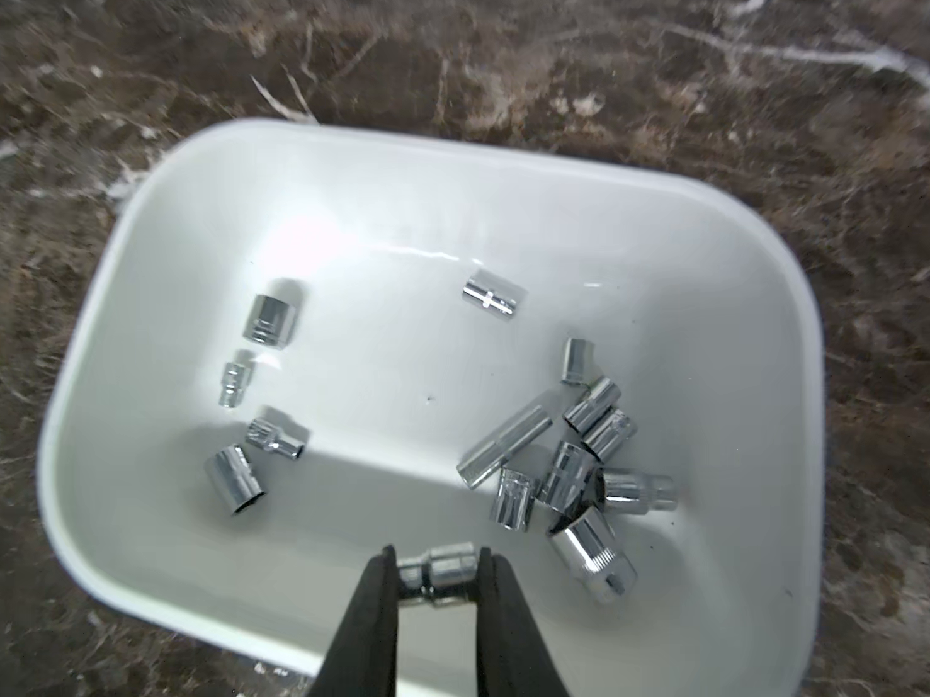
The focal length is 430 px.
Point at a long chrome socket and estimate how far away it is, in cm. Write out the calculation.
Location: (583, 538)
Endpoints: (570, 572), (619, 542)
Size in the image = √((619 − 570)² + (572 − 542)²) = 57 px
Physical size ≈ 2.2 cm
Depth = focal length × physical size ÷ size in the image = 430 × 2.2 ÷ 57 = 16.6 cm
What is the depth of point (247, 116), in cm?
25.4
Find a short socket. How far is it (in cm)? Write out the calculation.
Location: (604, 393)
Endpoints: (571, 426), (614, 383)
Size in the image = √((614 − 571)² + (426 − 383)²) = 61 px
Physical size ≈ 2.6 cm
Depth = focal length × physical size ÷ size in the image = 430 × 2.6 ÷ 61 = 18.3 cm
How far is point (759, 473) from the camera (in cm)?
13.8
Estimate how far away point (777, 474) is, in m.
0.130
